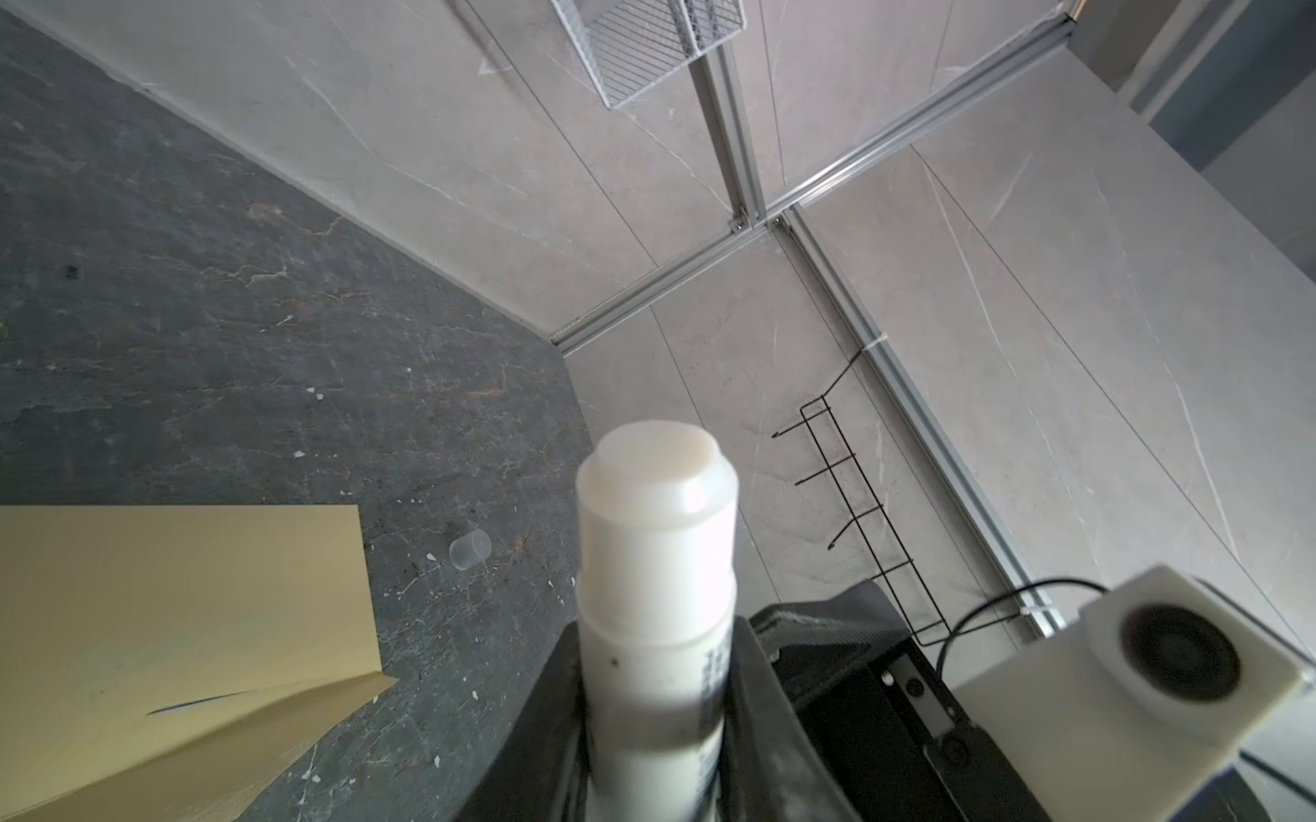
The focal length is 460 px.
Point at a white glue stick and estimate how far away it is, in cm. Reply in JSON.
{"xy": [655, 562], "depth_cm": 5.9}
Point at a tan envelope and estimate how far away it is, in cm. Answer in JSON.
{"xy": [179, 605], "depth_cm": 22.8}
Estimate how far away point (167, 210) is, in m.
0.31
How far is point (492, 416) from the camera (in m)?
0.55
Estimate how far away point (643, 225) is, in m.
0.73
